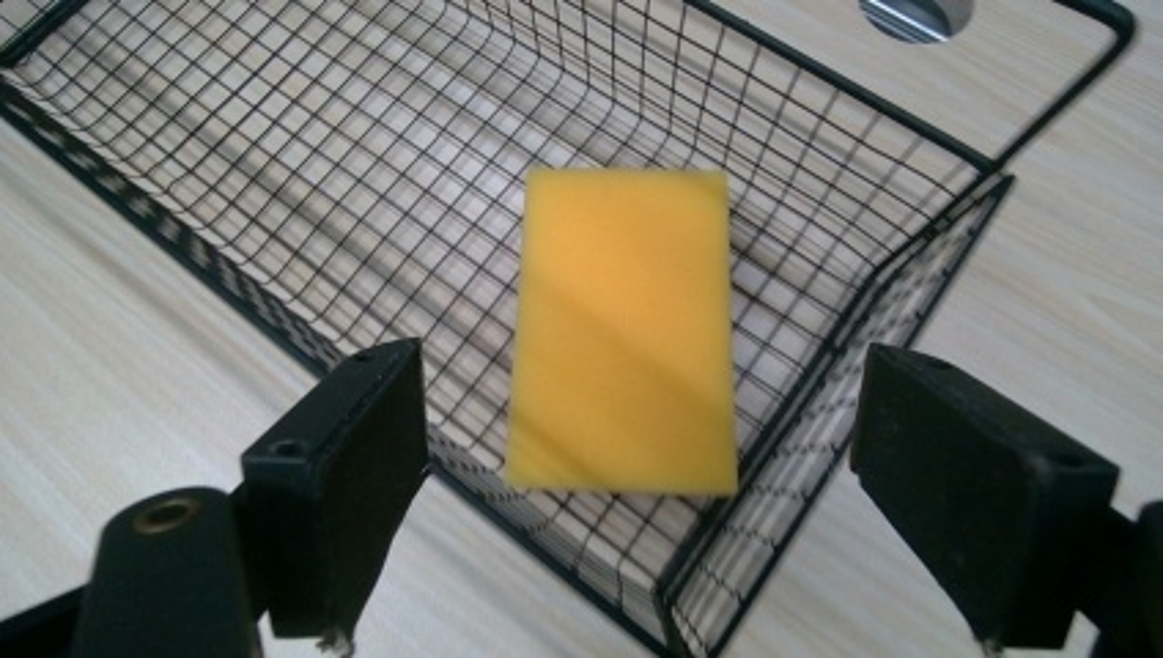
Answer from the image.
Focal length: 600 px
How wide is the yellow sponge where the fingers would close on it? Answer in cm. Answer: 6.6 cm
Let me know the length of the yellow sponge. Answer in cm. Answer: 10.4 cm
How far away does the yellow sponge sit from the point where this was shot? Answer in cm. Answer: 18.5 cm
